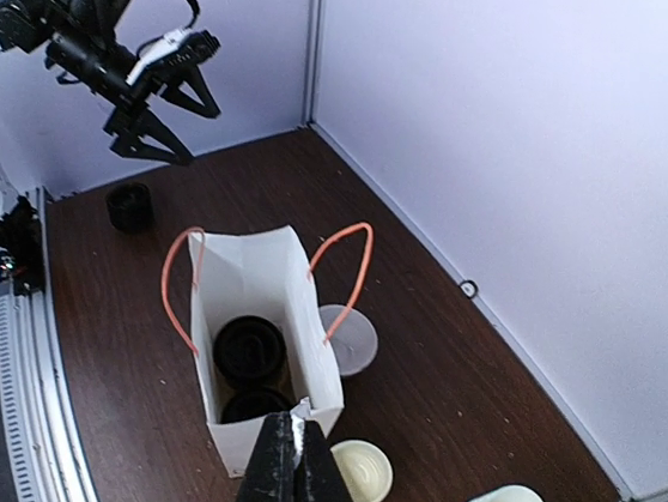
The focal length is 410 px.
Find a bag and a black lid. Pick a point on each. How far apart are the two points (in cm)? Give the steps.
Bag: pixel (256, 273), depth ~ 46.8 cm
Black lid: pixel (249, 348), depth ~ 46.8 cm
Difference across the image ~ 9.1 cm
Depth difference = 46.8 - 46.8 = 0.0 cm
Distance = sqrt(difference across the image**2 + depth difference**2) = sqrt(9.1**2 + 0.0**2) = 9.1 cm
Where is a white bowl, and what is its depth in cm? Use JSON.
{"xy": [365, 470], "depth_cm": 45.3}
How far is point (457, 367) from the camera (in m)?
0.61
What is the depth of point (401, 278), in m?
0.73
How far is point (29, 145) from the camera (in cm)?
78.1
